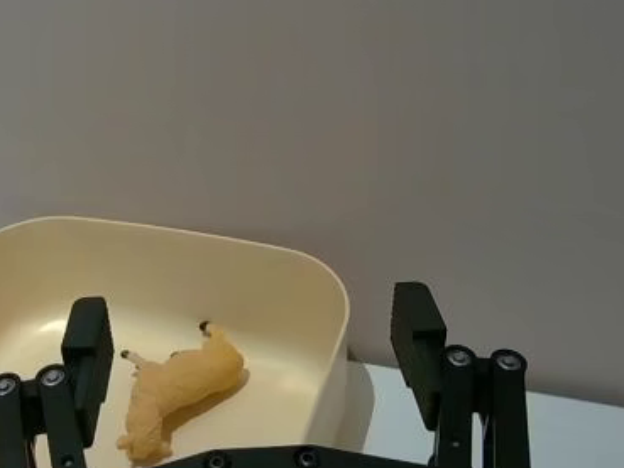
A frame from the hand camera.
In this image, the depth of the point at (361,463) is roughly 120 mm.
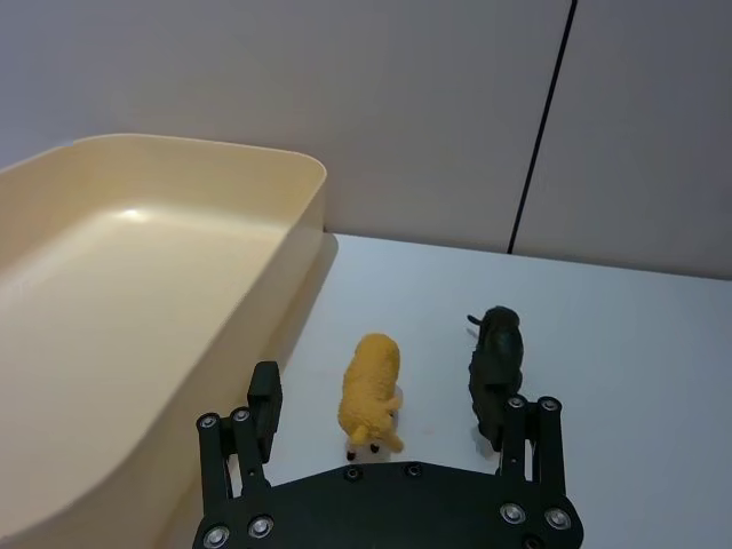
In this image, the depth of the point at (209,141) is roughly 419 mm.
